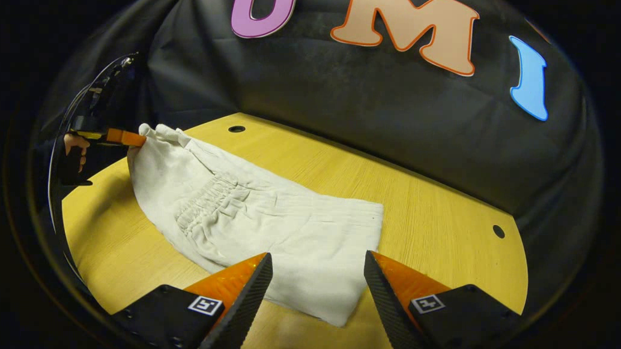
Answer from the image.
Range to the table at (444, 226)?
27.2 centimetres.

Which is farther from the spot the photo was taken from, the spot at (367, 236) or the spot at (242, 293)?
The spot at (367, 236).

How far does the camera sit from the spot at (170, 191)?
23.2 centimetres.

How far off is the spot at (295, 286) from whoever took this picture?
15.2 centimetres.

